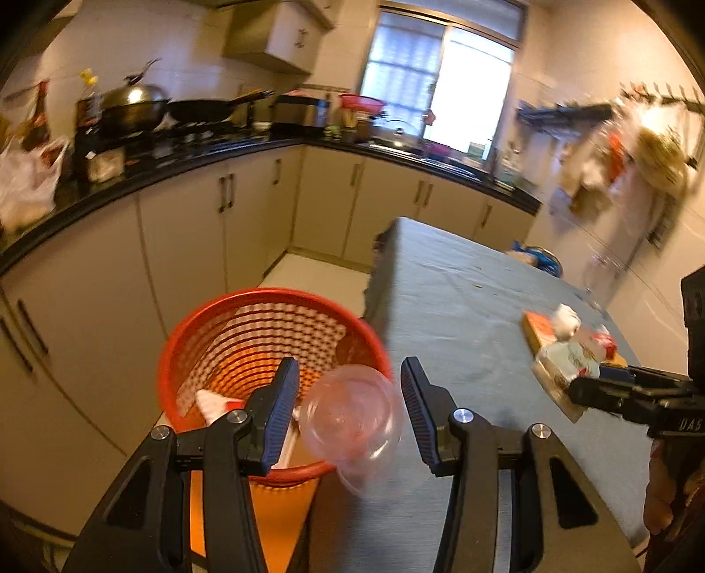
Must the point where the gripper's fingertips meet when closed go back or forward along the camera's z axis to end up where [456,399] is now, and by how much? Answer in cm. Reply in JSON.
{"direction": "forward", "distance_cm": 9.9}

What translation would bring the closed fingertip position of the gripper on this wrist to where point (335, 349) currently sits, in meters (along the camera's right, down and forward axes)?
(-0.016, 0.030, 0.171)

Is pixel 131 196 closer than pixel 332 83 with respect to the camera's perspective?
Yes

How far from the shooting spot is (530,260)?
90.3 centimetres

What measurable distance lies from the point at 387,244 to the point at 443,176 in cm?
100.9

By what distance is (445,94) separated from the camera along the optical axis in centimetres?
152.3

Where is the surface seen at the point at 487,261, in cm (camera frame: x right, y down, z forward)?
(30.4, -6.9, 53.9)

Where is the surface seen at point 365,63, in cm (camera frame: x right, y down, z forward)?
(11.1, -169.6, 146.1)

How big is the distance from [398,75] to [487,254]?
6.094 ft

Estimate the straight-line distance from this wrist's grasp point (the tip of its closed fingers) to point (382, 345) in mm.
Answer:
158

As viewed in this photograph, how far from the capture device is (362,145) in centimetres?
142.8

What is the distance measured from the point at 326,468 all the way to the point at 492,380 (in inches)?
8.02

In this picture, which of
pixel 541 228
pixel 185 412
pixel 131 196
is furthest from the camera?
pixel 541 228

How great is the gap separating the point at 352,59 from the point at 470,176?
1.250 metres

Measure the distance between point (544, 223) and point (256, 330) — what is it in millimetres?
1559

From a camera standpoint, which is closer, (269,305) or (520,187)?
(269,305)

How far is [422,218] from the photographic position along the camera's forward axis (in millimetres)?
1493

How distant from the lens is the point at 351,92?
1.596 metres

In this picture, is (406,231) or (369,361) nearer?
(369,361)

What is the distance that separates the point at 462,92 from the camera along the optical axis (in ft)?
4.854

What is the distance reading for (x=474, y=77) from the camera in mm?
1388

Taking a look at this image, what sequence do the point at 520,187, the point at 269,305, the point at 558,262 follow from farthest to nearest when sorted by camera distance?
1. the point at 520,187
2. the point at 558,262
3. the point at 269,305

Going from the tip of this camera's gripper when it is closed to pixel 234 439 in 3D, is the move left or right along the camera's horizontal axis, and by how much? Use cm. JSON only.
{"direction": "left", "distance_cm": 3.4}

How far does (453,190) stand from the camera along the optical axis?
1.369 metres

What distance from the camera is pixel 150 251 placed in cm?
55.3

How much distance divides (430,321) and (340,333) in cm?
11.2

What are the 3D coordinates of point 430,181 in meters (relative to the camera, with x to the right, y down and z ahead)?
(0.447, -0.619, 1.370)
